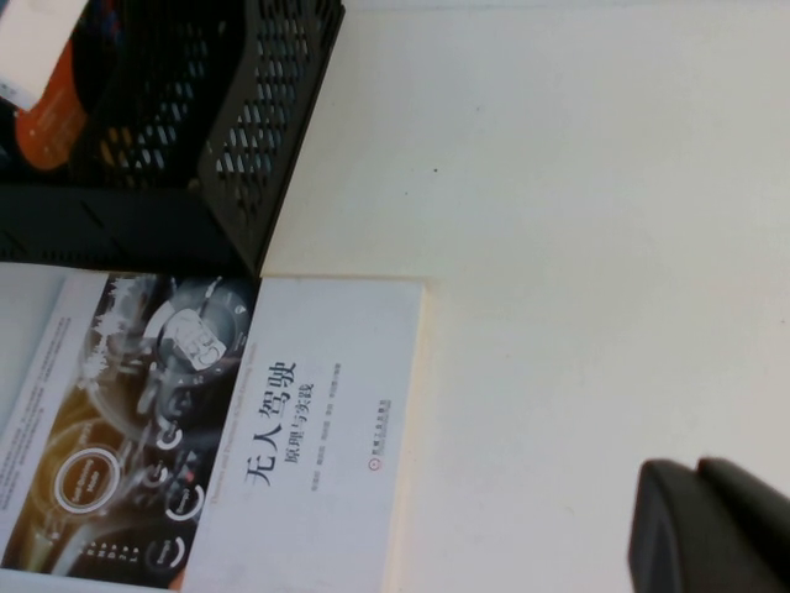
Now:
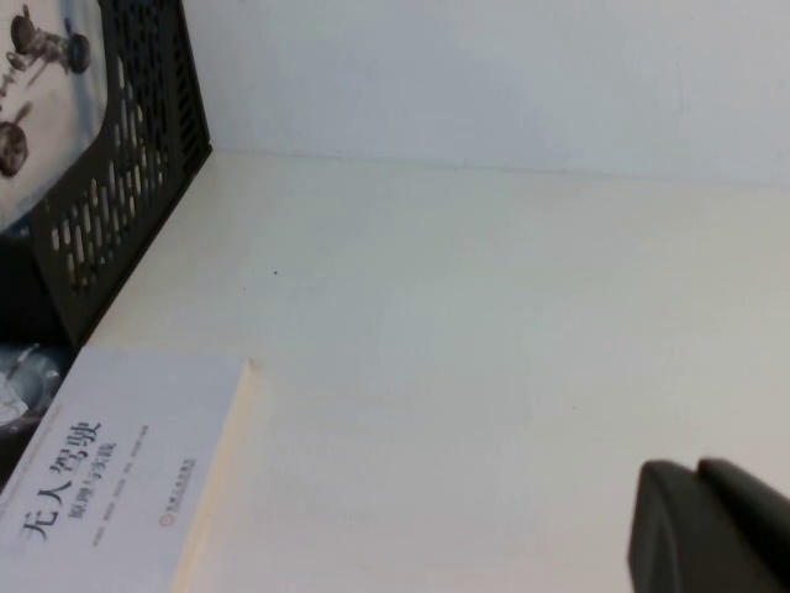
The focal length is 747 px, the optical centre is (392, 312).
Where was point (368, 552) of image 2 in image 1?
[571, 493]
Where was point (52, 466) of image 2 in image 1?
[260, 409]
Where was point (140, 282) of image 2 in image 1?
[300, 192]
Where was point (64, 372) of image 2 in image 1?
[251, 307]
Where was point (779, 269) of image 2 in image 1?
out of view
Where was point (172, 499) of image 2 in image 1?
[376, 443]
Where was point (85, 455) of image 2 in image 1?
[288, 397]
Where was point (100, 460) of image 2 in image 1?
[302, 402]
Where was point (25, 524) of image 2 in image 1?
[248, 470]
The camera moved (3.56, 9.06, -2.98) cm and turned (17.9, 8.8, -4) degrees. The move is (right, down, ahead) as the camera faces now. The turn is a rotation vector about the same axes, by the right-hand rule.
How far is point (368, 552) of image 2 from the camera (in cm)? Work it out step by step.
Match in image 1: (571, 493)
Lens distortion: small
Corrected for the turn = (571, 493) rotated by (-17.9, -8.8, 4) degrees = (445, 772)
Parallax in y = 772 - 552 = 220 px
Pixels from centre = 772 - 312 = 460 px
Depth = (focal length * move down - pixels from centre * move ahead) / parallax = (747 * 9.06 - 460 * (-2.98)) / 220 = (6767.82 - (-1370.8)) / 220 = 8138.62 / 220 = 37.0 cm
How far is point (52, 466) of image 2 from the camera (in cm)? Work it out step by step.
Match in image 1: (260, 409)
Lens distortion: small
Corrected for the turn = (260, 409) rotated by (-17.9, -8.8, 4) degrees = (101, 660)
Parallax in y = 660 - 466 = 194 px
Pixels from centre = 660 - 312 = 348 px
Depth = (focal length * move down - pixels from centre * move ahead) / parallax = (747 * 9.06 - 348 * (-2.98)) / 194 = (6767.82 - (-1037.04)) / 194 = 7804.86 / 194 = 40.2 cm
